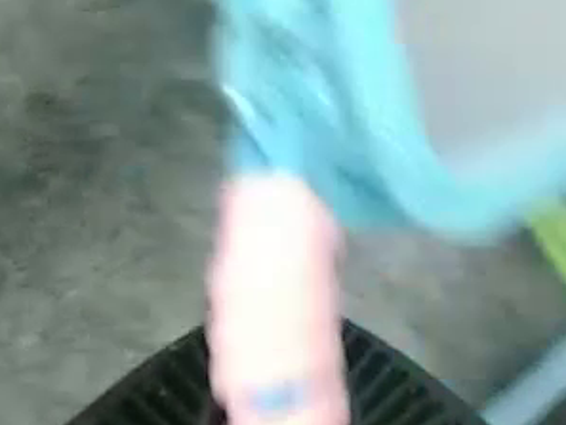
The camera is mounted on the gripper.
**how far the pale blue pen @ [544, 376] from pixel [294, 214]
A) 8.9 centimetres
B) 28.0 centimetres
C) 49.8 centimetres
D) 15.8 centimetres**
D

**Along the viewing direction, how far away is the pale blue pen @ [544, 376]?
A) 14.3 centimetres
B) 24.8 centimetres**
B

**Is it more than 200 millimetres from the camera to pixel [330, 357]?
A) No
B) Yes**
A

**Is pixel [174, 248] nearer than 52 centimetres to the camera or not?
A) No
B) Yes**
B

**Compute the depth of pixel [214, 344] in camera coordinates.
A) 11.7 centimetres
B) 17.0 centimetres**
A

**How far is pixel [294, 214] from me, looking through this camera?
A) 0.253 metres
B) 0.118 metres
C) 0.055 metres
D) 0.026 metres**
B

